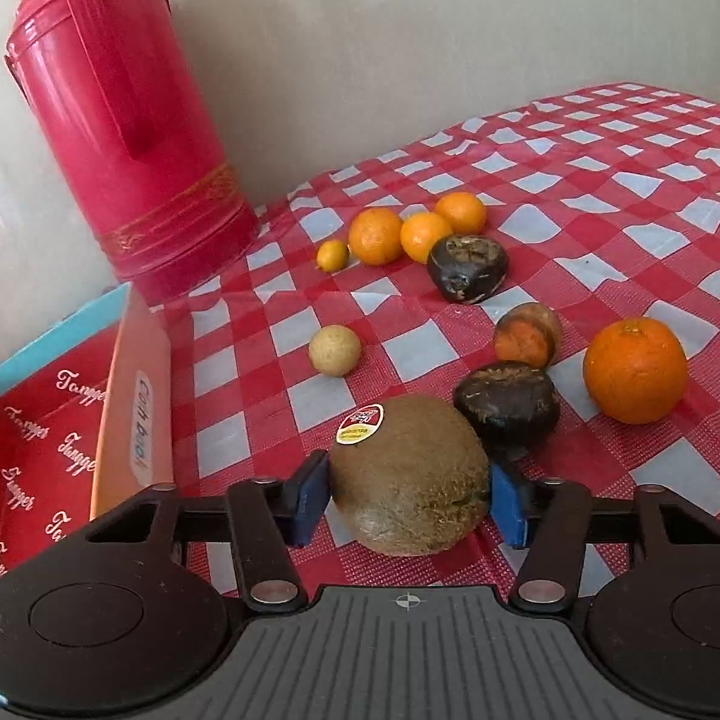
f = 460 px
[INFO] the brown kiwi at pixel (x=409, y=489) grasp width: 4.9 centimeters
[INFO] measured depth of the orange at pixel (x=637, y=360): 14.5 centimeters
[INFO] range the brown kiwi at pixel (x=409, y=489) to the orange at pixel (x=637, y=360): 8.9 centimeters
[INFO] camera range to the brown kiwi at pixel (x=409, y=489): 12.9 centimeters
